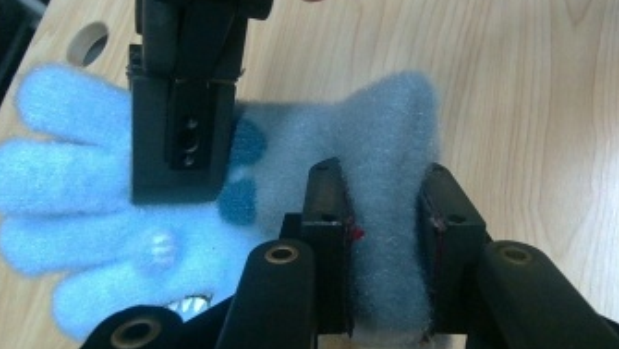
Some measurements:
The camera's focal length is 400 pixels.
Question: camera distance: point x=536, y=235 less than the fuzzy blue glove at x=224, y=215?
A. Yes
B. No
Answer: B

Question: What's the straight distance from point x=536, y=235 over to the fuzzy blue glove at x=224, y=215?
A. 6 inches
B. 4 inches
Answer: A

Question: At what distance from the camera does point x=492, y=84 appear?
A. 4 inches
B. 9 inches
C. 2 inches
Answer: B

